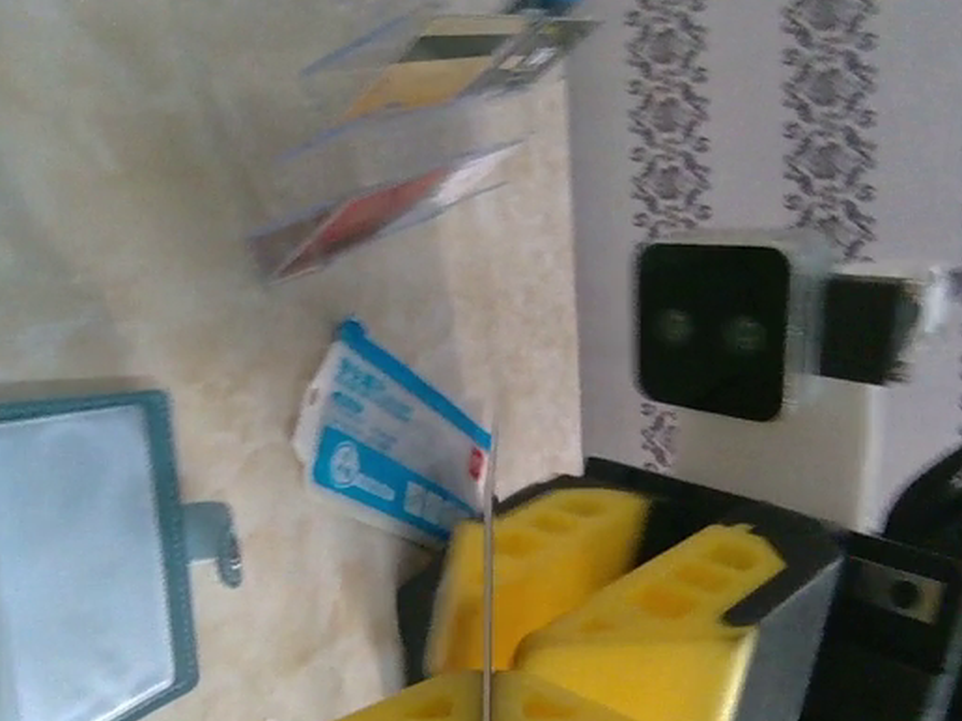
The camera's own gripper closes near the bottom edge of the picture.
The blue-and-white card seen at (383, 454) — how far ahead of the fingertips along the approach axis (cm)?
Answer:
25.3 centimeters
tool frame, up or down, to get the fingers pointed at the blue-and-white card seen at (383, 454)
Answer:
Down
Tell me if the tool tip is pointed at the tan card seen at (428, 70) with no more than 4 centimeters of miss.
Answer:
No
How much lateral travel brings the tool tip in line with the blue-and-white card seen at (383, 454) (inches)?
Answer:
1.9 inches left
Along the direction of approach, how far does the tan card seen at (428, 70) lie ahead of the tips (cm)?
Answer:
22.6 centimeters
